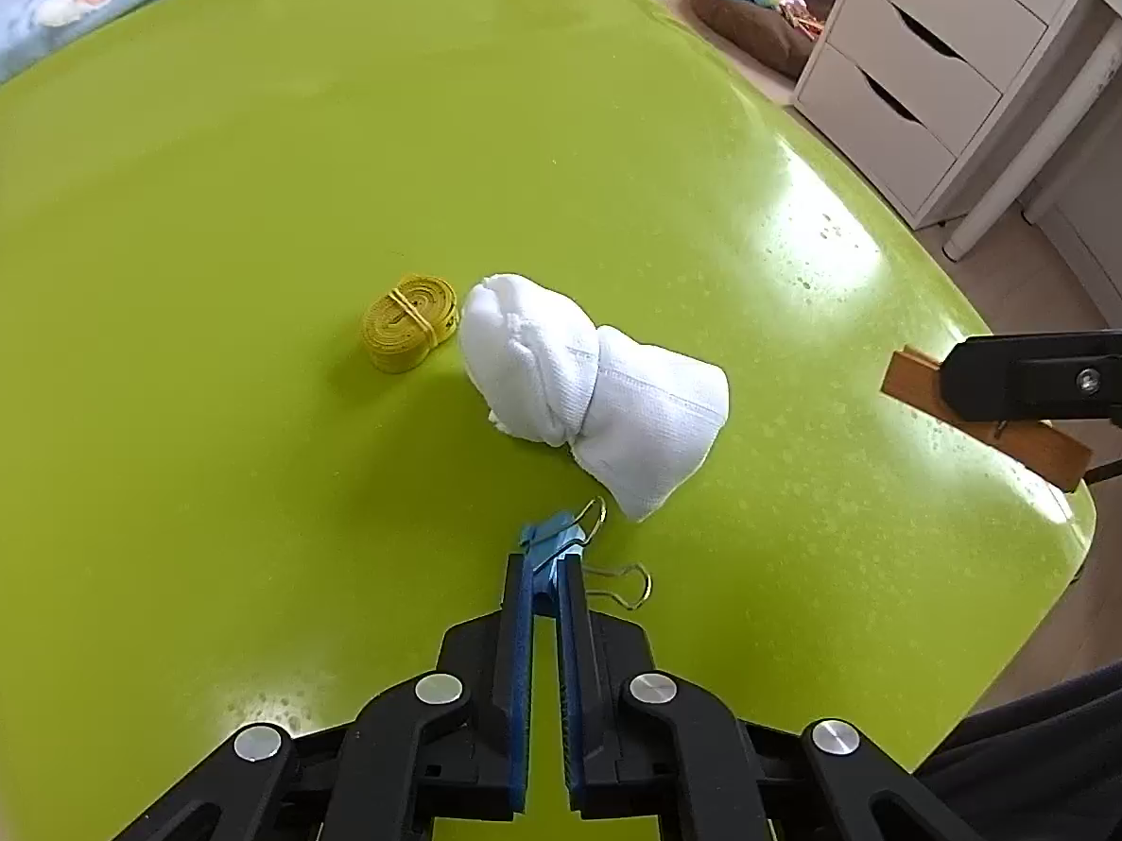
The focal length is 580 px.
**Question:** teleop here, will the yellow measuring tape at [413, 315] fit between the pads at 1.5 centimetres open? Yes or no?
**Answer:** no

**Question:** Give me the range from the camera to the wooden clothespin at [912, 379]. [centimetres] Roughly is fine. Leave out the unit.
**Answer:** 12

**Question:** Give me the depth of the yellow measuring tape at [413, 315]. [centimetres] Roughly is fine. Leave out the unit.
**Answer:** 16

